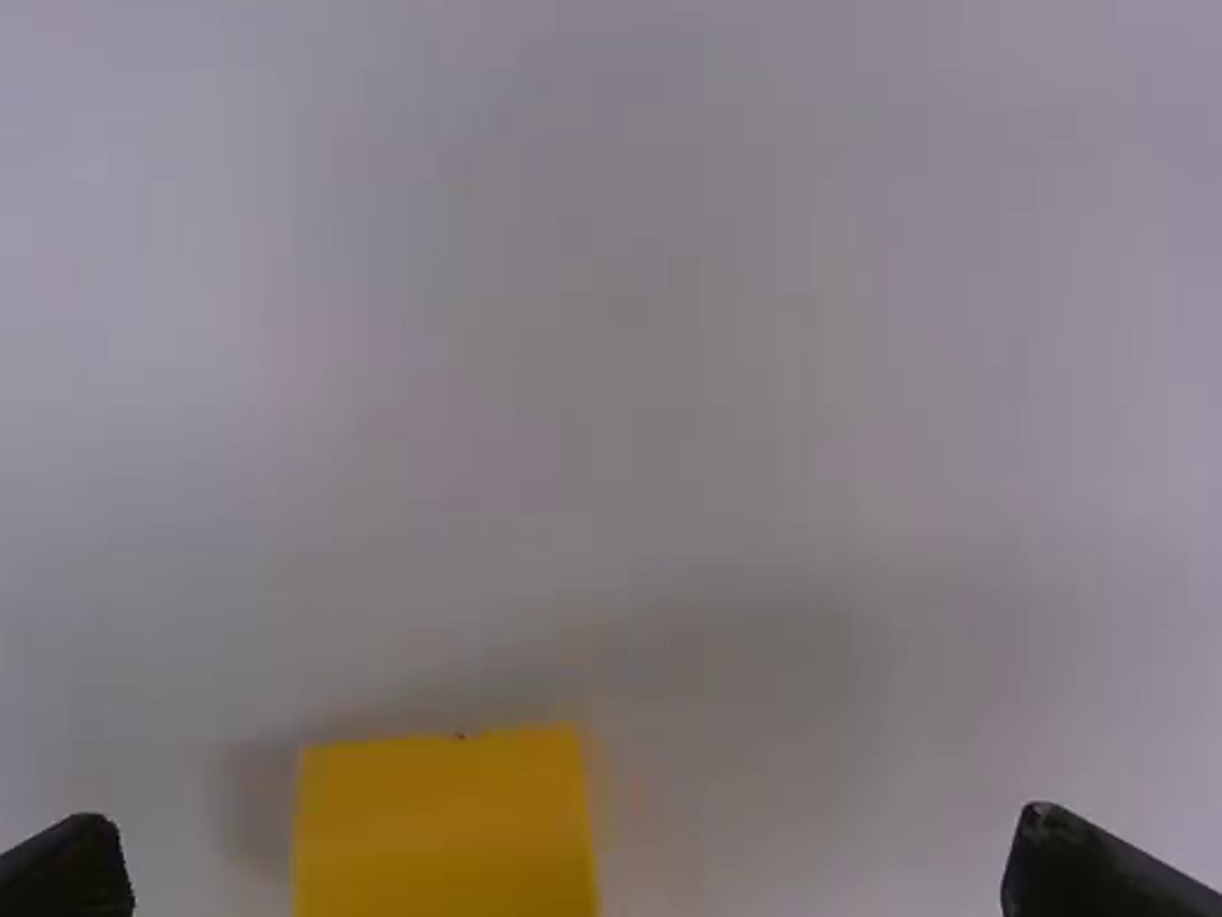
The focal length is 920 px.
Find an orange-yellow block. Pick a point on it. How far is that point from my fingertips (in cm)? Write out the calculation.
Where the fingertips would meet: at (564, 861), depth ≈ 9.5 cm
Orange-yellow block: at (444, 871), depth ≈ 9.1 cm
Ahead = object depth - fingertip depth = 9.1 - 9.5 = -0.4 cm
Right of the fingertips ≈ -1.2 cm
Down from the fingertips ≈ 0.0 cm
Distance = √(ahead² + right² + down²) = √((-0.4)² + (-1.2)² + 0.0²) = 1.3 cm
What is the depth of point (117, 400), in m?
0.091
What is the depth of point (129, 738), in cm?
10.3
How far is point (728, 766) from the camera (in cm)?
11.1
